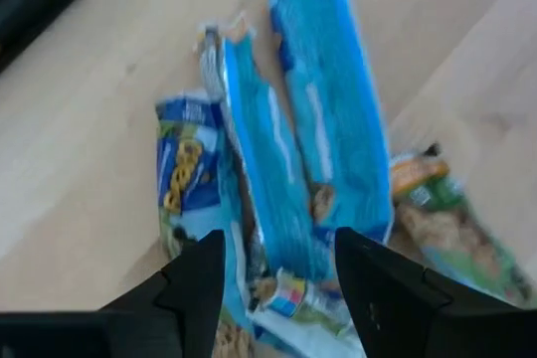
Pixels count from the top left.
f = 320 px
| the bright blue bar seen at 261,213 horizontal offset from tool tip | Left by 0.2 inches. |
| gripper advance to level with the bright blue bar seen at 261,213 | 0.8 inches. |
